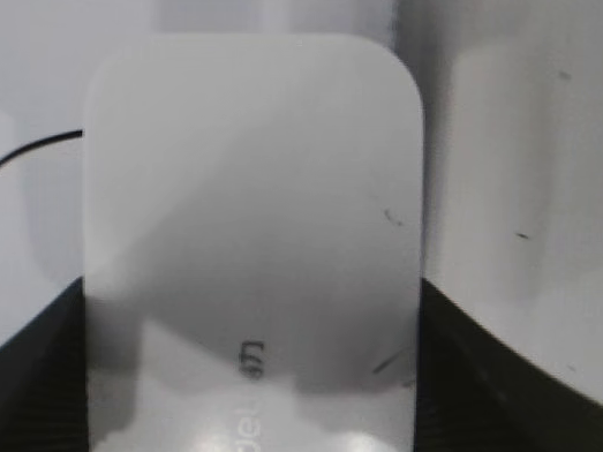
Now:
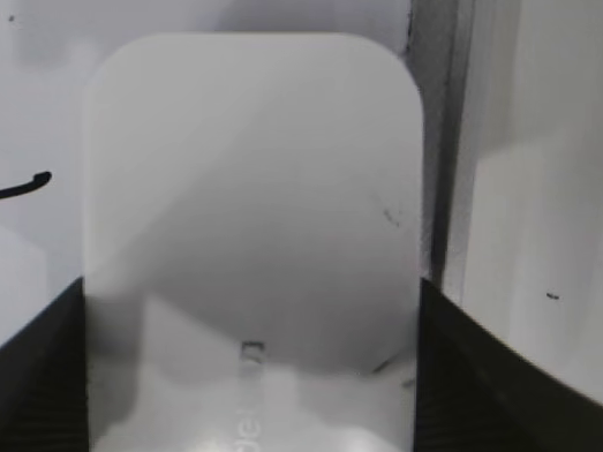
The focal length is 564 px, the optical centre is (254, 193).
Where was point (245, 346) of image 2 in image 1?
moved
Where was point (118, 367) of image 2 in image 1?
moved
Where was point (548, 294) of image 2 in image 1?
[518, 233]
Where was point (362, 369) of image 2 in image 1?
moved
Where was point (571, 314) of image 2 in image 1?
[536, 250]
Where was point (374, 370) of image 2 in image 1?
moved
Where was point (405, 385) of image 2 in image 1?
moved
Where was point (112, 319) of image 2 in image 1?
moved
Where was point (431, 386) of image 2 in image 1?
on the gripper
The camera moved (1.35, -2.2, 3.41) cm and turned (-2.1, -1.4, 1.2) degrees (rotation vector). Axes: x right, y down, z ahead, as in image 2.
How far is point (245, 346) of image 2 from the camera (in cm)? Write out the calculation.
Same point in image 1: it moved, so can't triangulate
Depth by eye ~ 10.2 cm
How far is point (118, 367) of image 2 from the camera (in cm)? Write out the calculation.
Same point in image 1: it moved, so can't triangulate
Depth by eye ~ 10.3 cm
